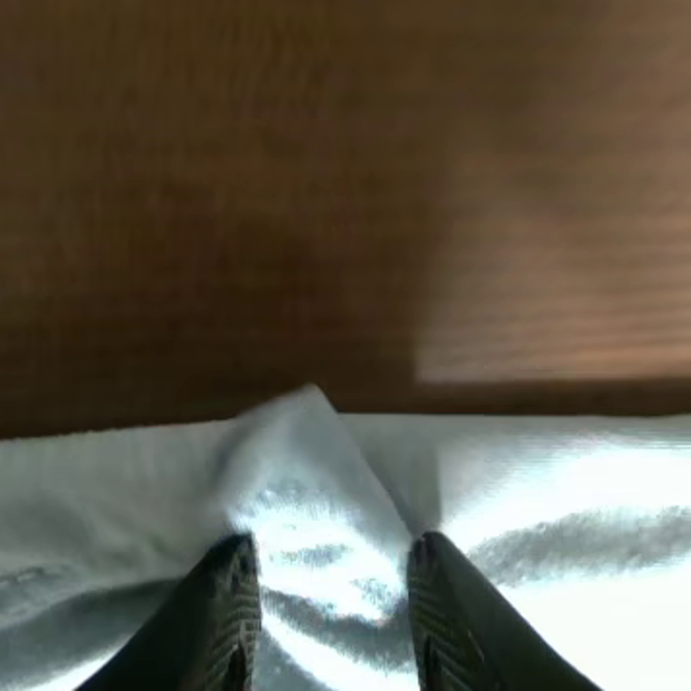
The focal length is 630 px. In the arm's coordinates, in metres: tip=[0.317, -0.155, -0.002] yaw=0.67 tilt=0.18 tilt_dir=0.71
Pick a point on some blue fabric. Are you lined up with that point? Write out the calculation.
Blue fabric: at (639, 537)
Spot straight below the gripper: (328, 565)
Gap right in the image ≈ 0.054 m
Gap up in the image ≈ -0.003 m
Image right, in the arm's axes = (cos(yaw), sin(yaw)) = (cos(0.67), sin(0.67)) = (0.784, 0.621)
Image up, in the arm's axes = (-sin(yaw), cos(yaw)) = (-0.621, 0.784)
Move = gap right · image right + gap up · image up = 0.054 · (0.784, 0.621) + (-0.003) · (-0.621, 0.784) = (0.044, 0.031) m
Target = tip + move = (0.317, -0.155) + (0.044, 0.031) = (0.361, -0.124) m
Length of the move = √(0.044² + 0.031²) = 0.054 m
Lined up (within 0.02 m)? 0.054 ≥ 0.02, so no
